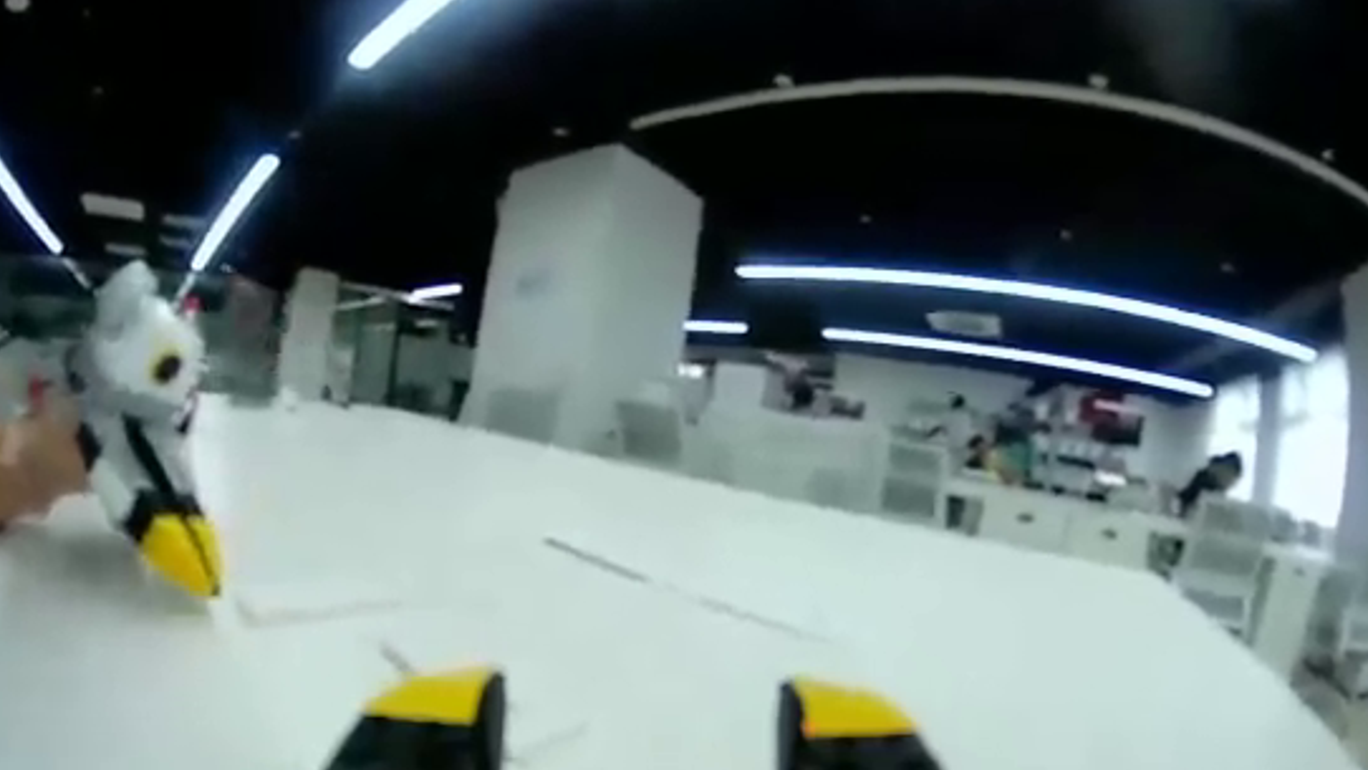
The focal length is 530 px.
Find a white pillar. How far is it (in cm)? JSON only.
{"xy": [589, 291], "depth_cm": 304.9}
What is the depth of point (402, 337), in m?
4.940
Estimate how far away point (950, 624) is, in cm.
32.9
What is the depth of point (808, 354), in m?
4.768
